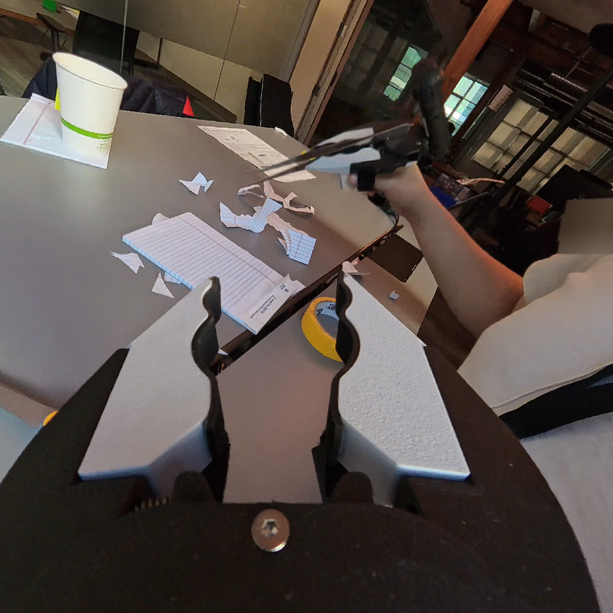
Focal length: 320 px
Question: How far off is the lined notepad at column 204, row 255 from the white paper cup at column 88, row 106, in inches?
Answer: 10.4

Question: Pick the farther one: the yellow tape roll at column 320, row 329 or the scraps at column 262, row 213.
Answer: scraps

Question: What's the distance from my viewpoint to the white paper cup at column 88, row 106, in inches?
Answer: 16.5

Question: Pixel column 371, row 74 is how far from the camera, in inches?
Answer: 193.8

Question: is the lined notepad at column 204, row 255 closer than 30 inches to the camera
Return a boolean.
Answer: True

